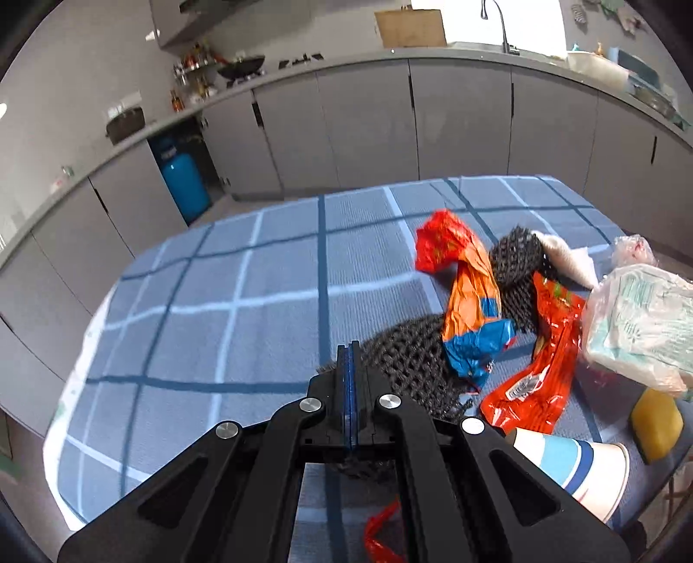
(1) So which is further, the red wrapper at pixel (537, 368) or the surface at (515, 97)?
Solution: The surface at (515, 97).
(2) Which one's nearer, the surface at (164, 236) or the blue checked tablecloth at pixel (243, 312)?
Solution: The blue checked tablecloth at pixel (243, 312).
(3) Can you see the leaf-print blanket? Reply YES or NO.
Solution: NO.
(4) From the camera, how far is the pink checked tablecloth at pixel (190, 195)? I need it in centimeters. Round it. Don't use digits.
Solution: Not in frame.
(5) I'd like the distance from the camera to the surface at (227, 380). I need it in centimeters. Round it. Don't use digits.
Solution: Twenty-three centimetres.
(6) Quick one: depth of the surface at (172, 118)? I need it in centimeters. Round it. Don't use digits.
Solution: One hundred eleven centimetres.
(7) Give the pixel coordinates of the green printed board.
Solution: Not in this picture.
